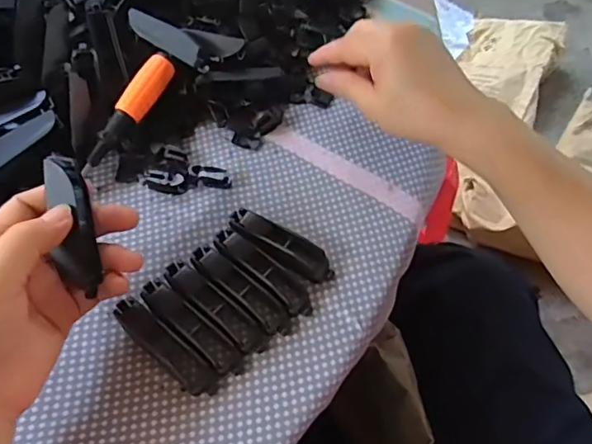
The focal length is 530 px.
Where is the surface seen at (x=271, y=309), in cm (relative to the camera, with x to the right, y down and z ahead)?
(-1.6, 5.5, 33.3)

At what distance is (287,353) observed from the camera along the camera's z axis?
12.61 inches

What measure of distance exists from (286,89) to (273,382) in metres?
0.227

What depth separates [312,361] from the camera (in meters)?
0.320

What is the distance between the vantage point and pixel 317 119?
0.416 meters

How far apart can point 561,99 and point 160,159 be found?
5.178 ft

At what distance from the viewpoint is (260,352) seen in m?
0.319

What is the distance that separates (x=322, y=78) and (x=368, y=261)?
0.451 feet

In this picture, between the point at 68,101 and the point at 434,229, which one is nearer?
the point at 68,101

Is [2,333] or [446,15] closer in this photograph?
[2,333]

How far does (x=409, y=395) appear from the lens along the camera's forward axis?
56.7 centimetres

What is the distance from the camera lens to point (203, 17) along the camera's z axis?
41.0cm

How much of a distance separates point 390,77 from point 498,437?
447mm

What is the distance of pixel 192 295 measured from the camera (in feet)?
1.041

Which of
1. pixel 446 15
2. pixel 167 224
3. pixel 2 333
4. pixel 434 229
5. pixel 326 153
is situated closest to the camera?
pixel 2 333

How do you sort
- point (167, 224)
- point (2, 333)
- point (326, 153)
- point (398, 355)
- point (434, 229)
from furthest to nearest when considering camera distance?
point (434, 229), point (398, 355), point (326, 153), point (167, 224), point (2, 333)

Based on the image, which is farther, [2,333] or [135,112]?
[135,112]

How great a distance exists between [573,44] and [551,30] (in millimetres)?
397

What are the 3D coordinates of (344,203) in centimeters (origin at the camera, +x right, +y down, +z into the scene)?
(3.4, -1.3, 37.7)

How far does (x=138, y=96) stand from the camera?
14.72 inches

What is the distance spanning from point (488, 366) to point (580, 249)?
290 millimetres

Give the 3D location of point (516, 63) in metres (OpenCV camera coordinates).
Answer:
(0.612, -0.441, 1.494)

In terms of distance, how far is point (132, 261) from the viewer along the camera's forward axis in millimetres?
280
